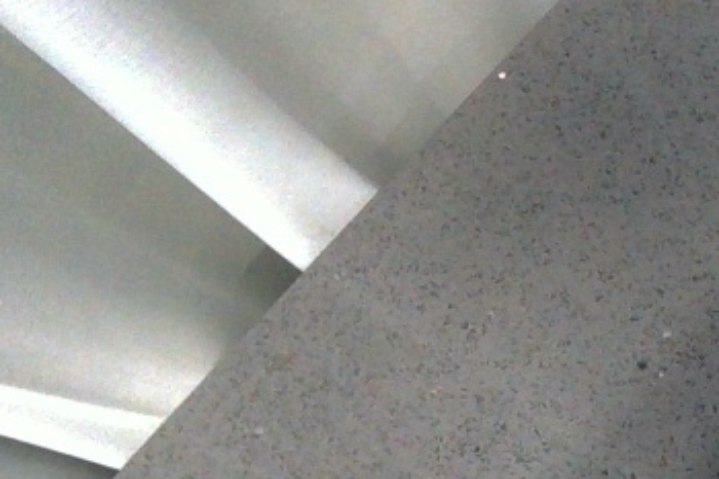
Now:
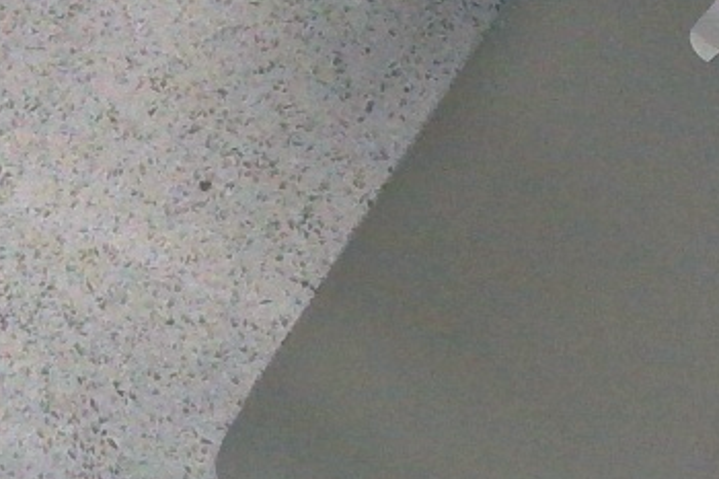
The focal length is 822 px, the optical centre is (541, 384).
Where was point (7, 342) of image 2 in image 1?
[463, 465]
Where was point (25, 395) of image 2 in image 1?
out of view
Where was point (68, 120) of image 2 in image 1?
[527, 294]
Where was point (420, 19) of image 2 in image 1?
out of view
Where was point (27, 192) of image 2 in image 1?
[489, 347]
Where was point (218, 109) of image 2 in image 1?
[656, 305]
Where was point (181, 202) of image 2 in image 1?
[620, 376]
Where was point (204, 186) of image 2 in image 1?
[640, 365]
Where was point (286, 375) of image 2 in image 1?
out of view
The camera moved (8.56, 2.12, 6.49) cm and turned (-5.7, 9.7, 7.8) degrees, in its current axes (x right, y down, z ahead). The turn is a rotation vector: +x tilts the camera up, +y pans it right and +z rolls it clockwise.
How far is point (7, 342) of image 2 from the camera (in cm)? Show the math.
In image 1: (463, 465)
Lens distortion: small
Corrected for the turn = (463, 465) rotated by (5.7, -9.7, -7.8) degrees = (327, 404)
Parallax in x = 327 - 7 = 320 px
Pixels from centre = 327 - 541 = -214 px
Depth = (focal length * move right - pixels from centre * move ahead) / parallax = (822 * 8.56 - (-214) * 6.49) / 320 = (7036.32 - (-1388.86)) / 320 = 8425.18 / 320 = 26.3 cm
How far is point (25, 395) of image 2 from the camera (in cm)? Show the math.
In image 1: out of view, so can't triangulate
Depth: about 25.2 cm
